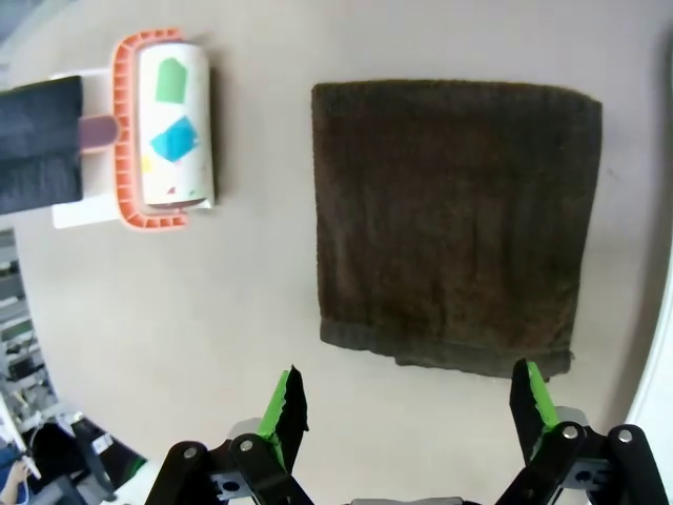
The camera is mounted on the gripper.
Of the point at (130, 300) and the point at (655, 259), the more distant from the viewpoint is the point at (130, 300).
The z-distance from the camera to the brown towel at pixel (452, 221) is 7.7 inches.
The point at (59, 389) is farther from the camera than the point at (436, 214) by 13.2 inches.
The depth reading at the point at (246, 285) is 10.8 inches.
